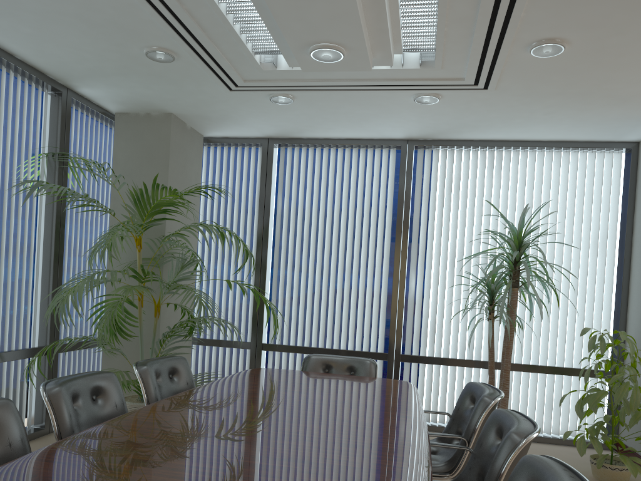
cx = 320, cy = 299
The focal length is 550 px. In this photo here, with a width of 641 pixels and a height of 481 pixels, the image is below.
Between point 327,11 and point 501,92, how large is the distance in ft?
6.59

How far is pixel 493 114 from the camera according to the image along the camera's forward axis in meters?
4.86

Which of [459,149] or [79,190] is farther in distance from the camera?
[459,149]

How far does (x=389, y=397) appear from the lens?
11.7ft

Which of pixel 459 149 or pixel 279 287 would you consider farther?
pixel 279 287

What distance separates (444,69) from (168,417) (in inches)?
119

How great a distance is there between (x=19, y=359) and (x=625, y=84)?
511 cm

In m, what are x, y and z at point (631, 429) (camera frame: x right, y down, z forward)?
(2.89, 1.21, 5.12)

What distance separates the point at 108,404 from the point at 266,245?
126 inches

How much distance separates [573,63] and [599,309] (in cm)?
274

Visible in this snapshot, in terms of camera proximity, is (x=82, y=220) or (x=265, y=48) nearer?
(x=265, y=48)

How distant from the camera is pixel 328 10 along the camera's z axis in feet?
9.34

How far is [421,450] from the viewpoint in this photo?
2391 millimetres

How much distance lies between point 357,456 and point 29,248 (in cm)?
374

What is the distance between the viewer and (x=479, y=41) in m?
3.45

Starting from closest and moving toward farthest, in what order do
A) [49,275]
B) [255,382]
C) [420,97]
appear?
1. [255,382]
2. [420,97]
3. [49,275]

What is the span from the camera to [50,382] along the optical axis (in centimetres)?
285

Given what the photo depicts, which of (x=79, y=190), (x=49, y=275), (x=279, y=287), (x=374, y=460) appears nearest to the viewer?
(x=374, y=460)

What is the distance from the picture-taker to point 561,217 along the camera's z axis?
18.5 feet

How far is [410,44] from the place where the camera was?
3.66m

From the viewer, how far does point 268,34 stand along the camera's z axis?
3.70 m

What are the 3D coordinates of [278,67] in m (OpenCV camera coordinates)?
(-0.32, -1.73, 4.12)

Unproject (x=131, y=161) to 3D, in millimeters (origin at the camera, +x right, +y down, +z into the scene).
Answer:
(-1859, -1359, 5438)
